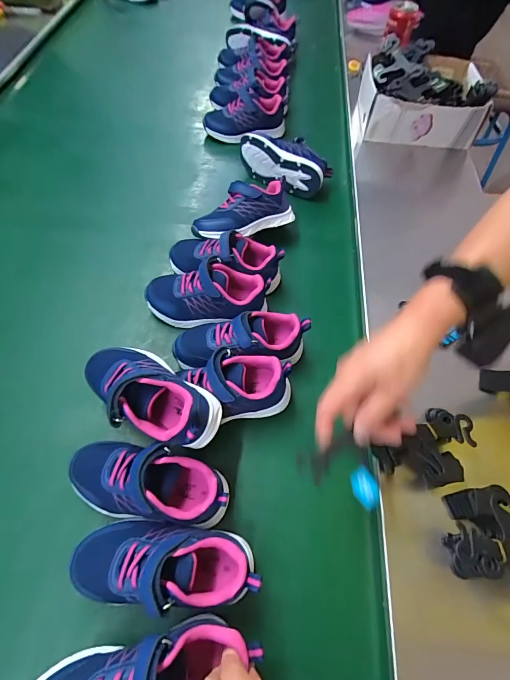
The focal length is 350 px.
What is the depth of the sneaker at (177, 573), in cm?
33.0
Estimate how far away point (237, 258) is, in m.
0.492
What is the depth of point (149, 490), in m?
0.332
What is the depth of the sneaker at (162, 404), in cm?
37.3
